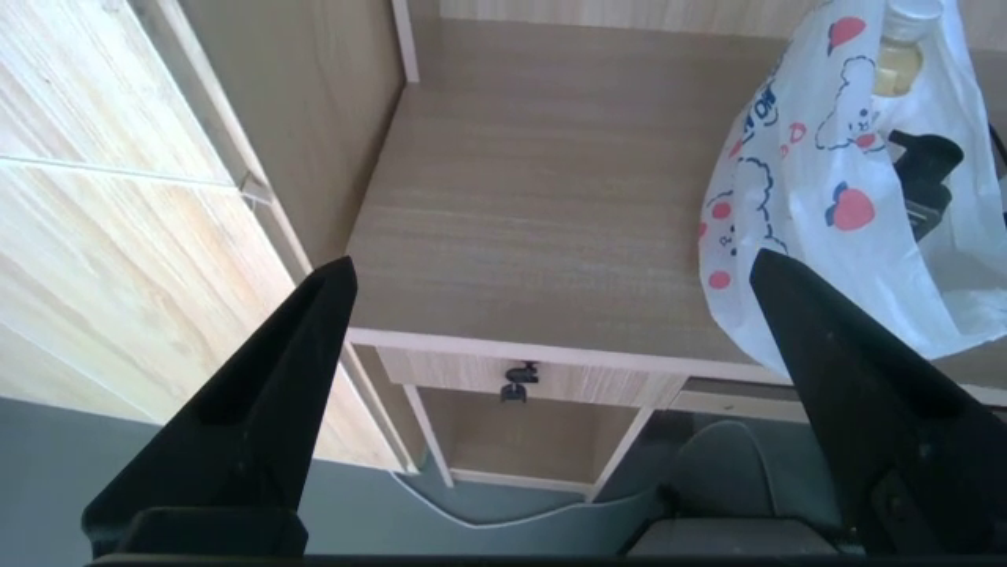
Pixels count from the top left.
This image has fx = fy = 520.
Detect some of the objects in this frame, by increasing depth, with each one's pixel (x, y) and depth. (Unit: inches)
- white plastic bag: [804, 172]; 13.9 in
- bottle with white cap: [907, 22]; 17.5 in
- black plastic clip: [527, 374]; 18.2 in
- wooden cabinet: [523, 243]; 19.0 in

